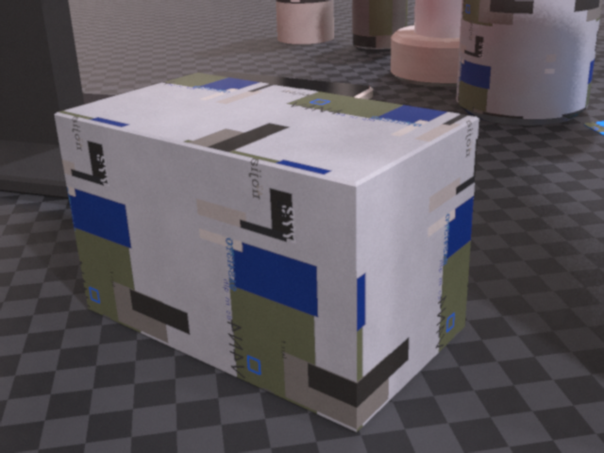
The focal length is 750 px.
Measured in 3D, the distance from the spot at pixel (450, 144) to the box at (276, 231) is 6cm.
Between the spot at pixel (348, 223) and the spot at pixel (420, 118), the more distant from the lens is the spot at pixel (420, 118).
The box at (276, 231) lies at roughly 21cm from the camera.
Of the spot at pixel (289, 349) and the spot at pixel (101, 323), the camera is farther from the spot at pixel (101, 323).
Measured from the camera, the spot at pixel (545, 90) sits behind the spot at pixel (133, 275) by 21cm.
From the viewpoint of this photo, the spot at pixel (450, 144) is 23cm away.
